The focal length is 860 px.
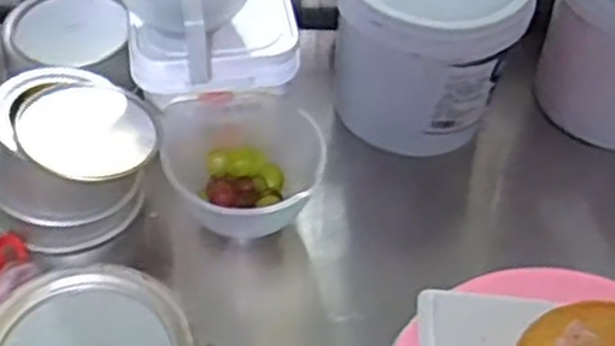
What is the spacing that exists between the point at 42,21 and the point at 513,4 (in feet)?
1.609

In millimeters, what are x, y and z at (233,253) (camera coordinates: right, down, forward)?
(-78, 85, 896)

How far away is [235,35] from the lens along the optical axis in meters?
0.858

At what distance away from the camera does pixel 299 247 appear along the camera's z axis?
2.838 feet

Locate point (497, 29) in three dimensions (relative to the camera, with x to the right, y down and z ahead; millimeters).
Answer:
(182, -138, 837)

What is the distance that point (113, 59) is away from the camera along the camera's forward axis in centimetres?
91.7

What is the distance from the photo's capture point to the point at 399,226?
983 mm

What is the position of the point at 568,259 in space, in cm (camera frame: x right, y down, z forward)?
(26.4, 8.8, 87.9)

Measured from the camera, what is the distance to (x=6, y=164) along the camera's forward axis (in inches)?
32.47

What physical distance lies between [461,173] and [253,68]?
0.305m

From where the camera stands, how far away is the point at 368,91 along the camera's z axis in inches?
35.00

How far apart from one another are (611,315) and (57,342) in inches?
16.77

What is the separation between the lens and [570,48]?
97.3cm

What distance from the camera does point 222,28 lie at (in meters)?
0.861

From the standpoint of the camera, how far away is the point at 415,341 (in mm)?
661
